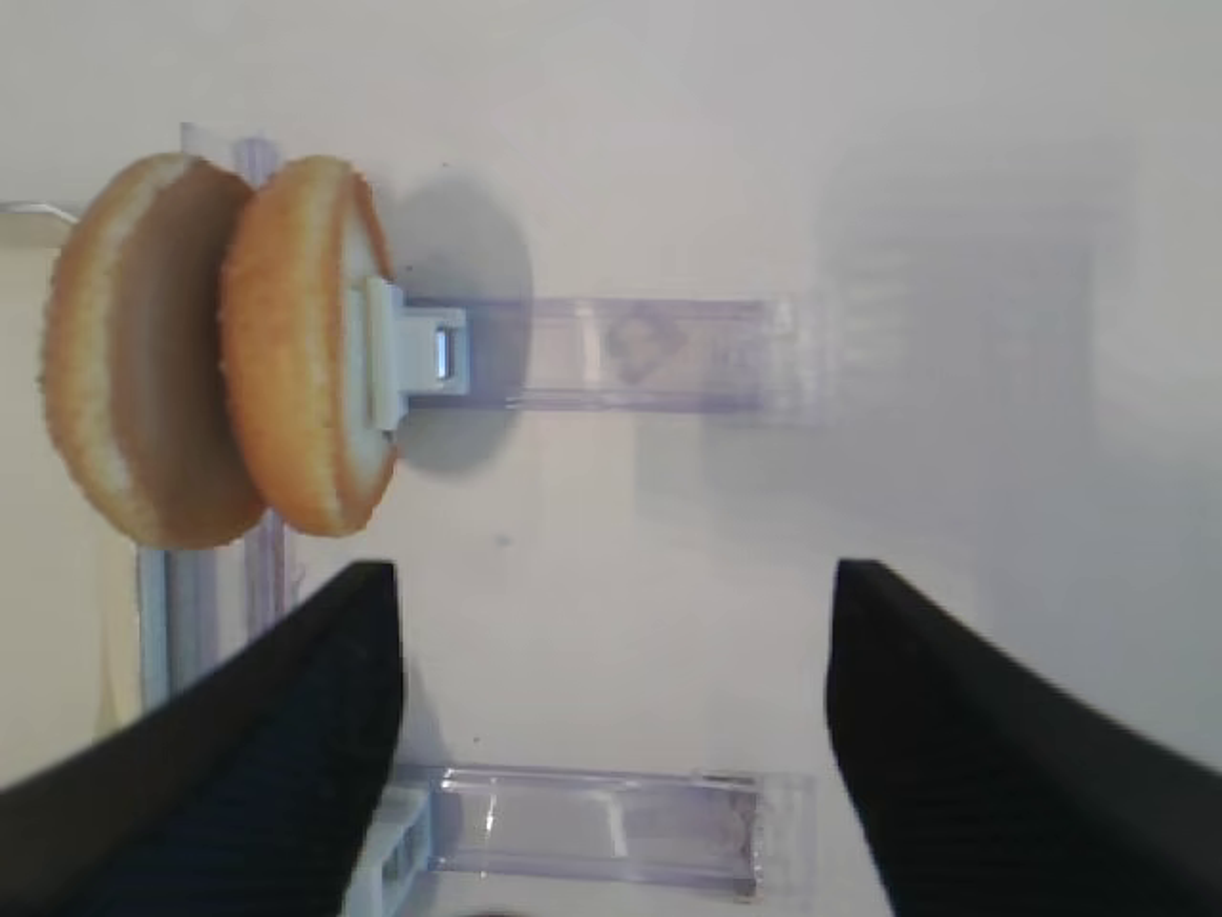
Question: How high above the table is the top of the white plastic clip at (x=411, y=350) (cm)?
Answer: approx. 6.3 centimeters

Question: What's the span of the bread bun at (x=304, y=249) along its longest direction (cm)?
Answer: approx. 8.6 centimeters

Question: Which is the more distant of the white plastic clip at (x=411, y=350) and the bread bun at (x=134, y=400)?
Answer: the white plastic clip

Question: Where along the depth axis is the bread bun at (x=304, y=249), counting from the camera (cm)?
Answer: approx. 19.5 centimeters

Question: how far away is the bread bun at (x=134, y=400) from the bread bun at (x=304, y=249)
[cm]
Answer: approx. 4.6 centimeters

